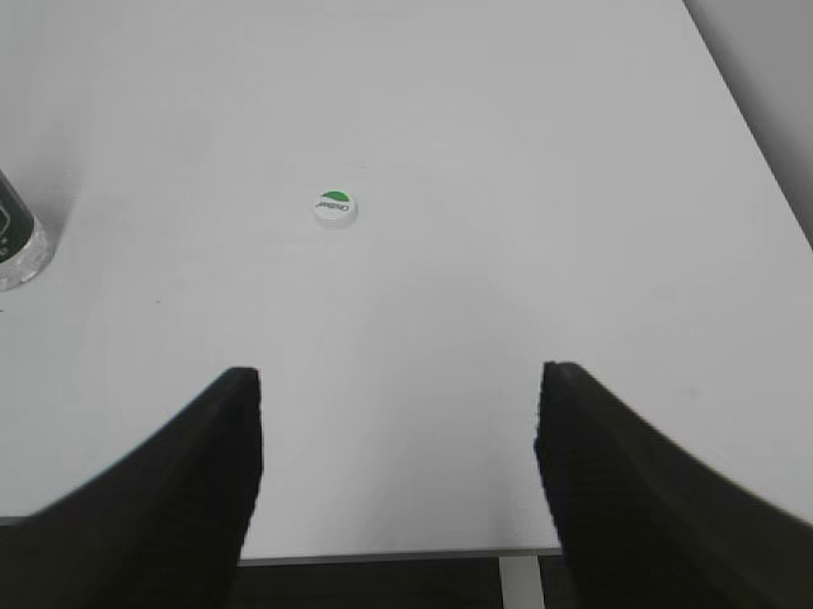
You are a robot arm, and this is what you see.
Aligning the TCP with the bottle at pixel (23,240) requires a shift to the left.
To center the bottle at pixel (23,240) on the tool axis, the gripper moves 0.23 metres left and 0.07 metres down.
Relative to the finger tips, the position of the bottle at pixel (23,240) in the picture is higher.
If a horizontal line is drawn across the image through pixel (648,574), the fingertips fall above it.
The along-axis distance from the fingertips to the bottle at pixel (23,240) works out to 0.28 metres.
